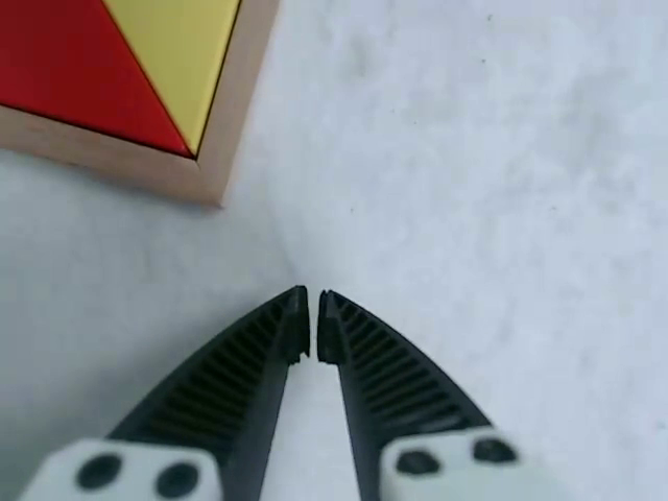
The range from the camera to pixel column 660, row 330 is 0.154 metres.
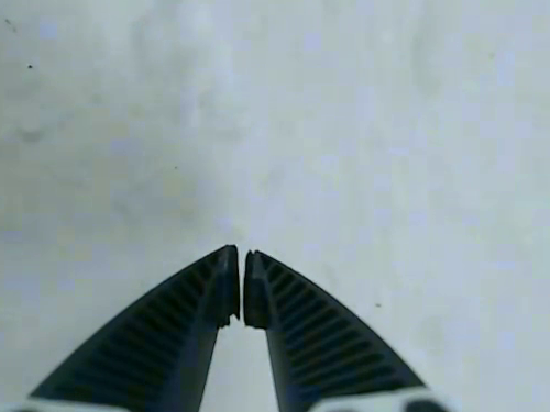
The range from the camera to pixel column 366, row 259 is 0.154 metres.
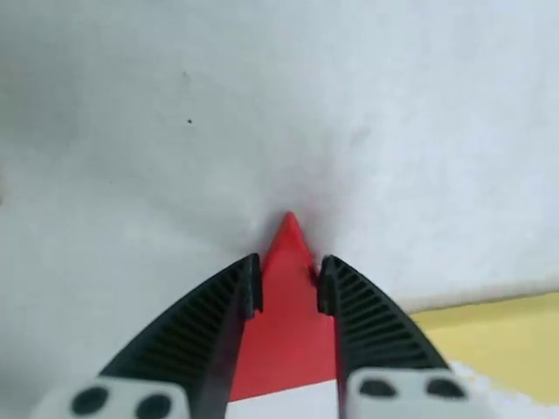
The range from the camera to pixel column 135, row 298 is 0.144 metres.
